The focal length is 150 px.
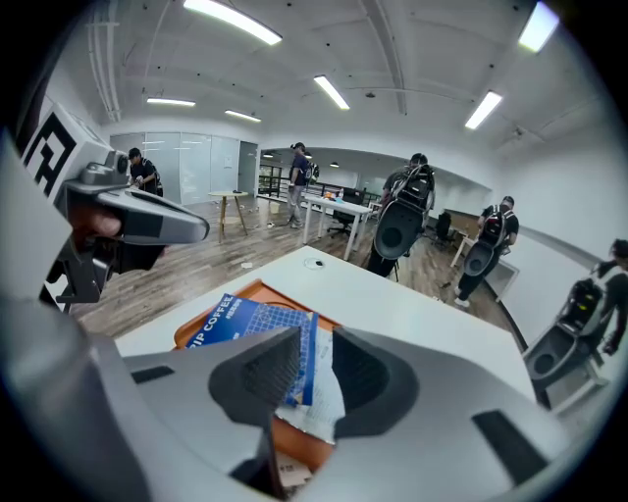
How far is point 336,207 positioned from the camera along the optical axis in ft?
6.360

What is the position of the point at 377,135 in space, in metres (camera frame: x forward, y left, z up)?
(3.034, -1.568, 3.037)

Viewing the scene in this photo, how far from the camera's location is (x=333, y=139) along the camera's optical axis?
358.7cm

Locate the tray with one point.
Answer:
(299, 444)

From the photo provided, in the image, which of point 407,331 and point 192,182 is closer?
point 407,331

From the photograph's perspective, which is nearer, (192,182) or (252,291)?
(252,291)

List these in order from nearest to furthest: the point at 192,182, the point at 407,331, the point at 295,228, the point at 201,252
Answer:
the point at 407,331 → the point at 201,252 → the point at 295,228 → the point at 192,182

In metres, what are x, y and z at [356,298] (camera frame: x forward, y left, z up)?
(0.328, -0.094, -0.102)

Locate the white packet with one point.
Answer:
[319, 406]

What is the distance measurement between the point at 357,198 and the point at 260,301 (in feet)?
10.446

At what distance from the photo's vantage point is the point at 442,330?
254mm

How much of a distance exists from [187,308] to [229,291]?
8.8 cm

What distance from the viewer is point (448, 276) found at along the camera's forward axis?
2172mm

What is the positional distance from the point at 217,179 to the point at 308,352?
5766 mm

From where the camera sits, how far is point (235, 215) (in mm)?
3170

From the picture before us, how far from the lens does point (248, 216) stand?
3298mm

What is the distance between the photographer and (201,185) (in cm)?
374.6

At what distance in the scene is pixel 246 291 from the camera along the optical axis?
19.0 centimetres

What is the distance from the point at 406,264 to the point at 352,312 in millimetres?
2541
